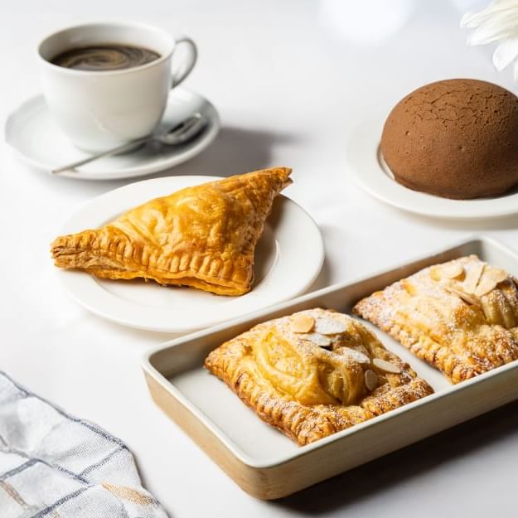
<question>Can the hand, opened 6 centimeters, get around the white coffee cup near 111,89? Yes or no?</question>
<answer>no</answer>
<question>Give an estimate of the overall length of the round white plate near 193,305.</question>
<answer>about 16.2 centimeters</answer>
